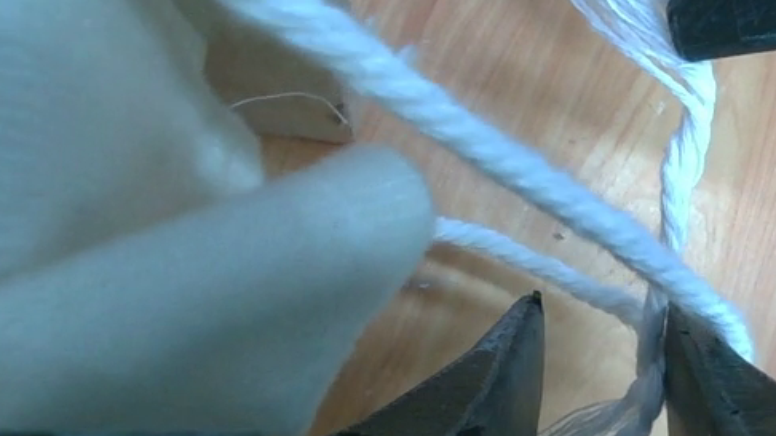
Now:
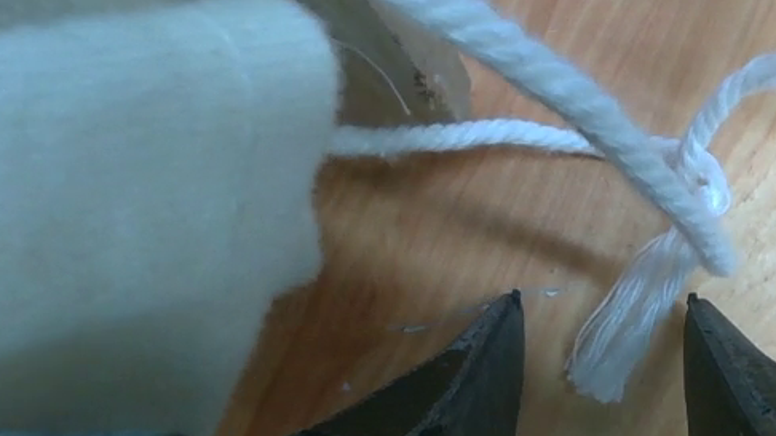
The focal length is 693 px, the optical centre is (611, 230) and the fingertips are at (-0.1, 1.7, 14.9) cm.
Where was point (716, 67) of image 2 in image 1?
[573, 84]
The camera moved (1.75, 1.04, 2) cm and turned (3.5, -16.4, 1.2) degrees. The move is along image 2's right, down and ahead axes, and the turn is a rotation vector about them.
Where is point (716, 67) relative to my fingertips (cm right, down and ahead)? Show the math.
Match in image 1: (573, 84)
Lens distortion: small
With the camera's turn undone = (573, 84) rotated by (-3.5, 16.4, -1.2) degrees = (771, 124)
Parallax in y = 124 - 67 = 57 px
Pixels from centre = 124 - 230 = -106 px
Depth = (focal length * move down - pixels from centre * move ahead) / parallax = (693 * 1.04 - (-106) * 2) / 57 = (720.72 - (-212)) / 57 = 932.72 / 57 = 16.4 cm
Right of the camera = (x - centre x) * depth / focal length = (716 - 611) * 16.4 / 693 = 2.5 cm
Down from the camera = (y - centre y) * depth / focal length = (67 - 230) * 16.4 / 693 = -3.9 cm
Offset = (right, down, depth) - fingertips = (2.5, -3.9, 16.4) - (-0.1, 1.7, 14.9) = (2.6, -5.6, 1.5) cm
Between the fingers? no
